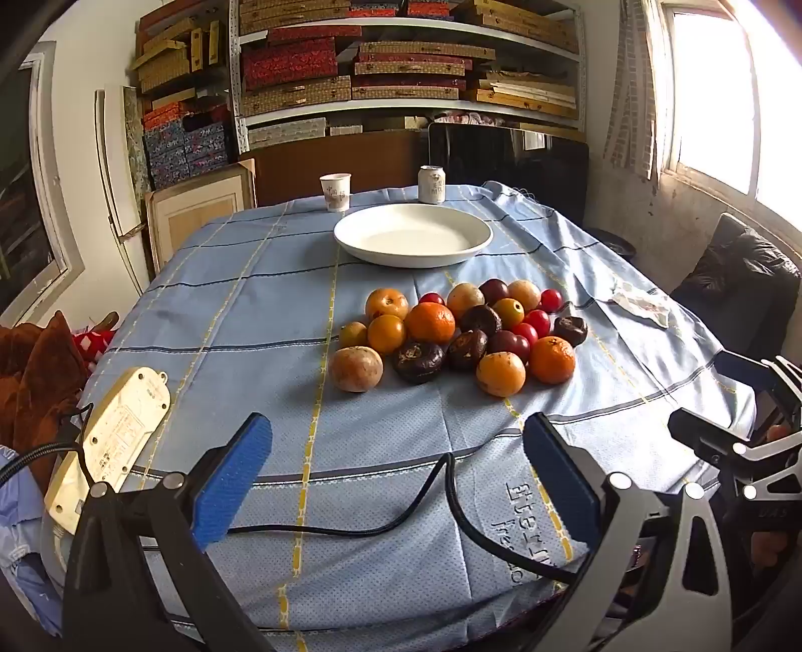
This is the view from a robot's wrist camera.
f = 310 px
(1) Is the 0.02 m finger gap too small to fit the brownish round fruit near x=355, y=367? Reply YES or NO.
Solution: YES
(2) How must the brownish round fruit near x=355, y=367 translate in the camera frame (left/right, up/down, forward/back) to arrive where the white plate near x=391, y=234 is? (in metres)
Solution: 0.023 right, 0.201 up and 0.295 forward
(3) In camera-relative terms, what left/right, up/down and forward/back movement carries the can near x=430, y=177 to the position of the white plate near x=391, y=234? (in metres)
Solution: 0.089 left, 0.187 down and 0.126 back
